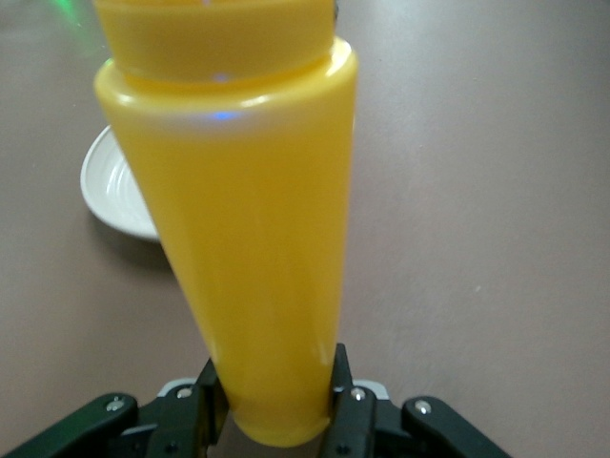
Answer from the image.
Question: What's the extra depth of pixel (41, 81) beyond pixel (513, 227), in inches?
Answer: About 9.0 inches further away.

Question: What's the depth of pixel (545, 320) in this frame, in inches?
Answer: That's 6.8 inches.

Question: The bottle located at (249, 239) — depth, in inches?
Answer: The camera is 2.6 inches from the bottle located at (249, 239).

